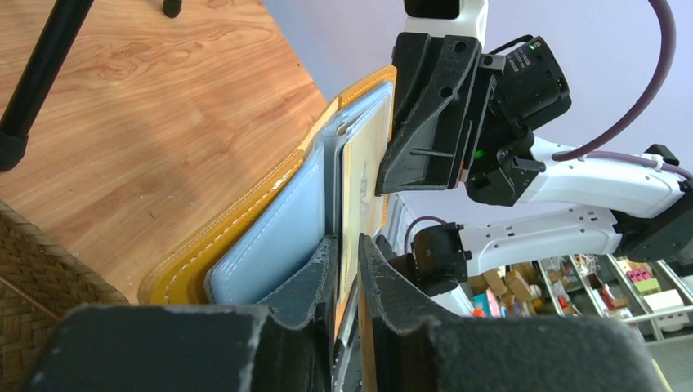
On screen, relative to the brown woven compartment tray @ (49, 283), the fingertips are higher.
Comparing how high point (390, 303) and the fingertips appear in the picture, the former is lower.
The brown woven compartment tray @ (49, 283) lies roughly 17.2 cm from the fingertips.
